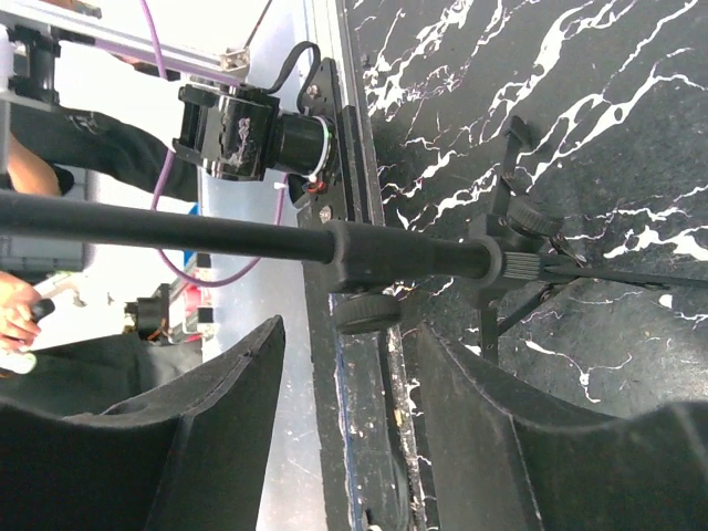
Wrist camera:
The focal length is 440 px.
State the lateral offset of the black cylinder at <35, 216> with respect to the gripper tips.
A: 7.1 centimetres to the right
B: 7.1 centimetres to the left
Answer: B
Give me the fingertip distance to the black tripod stand at <365, 259>.
A: 2.6 centimetres
B: 11.1 centimetres
C: 5.4 centimetres
Answer: A
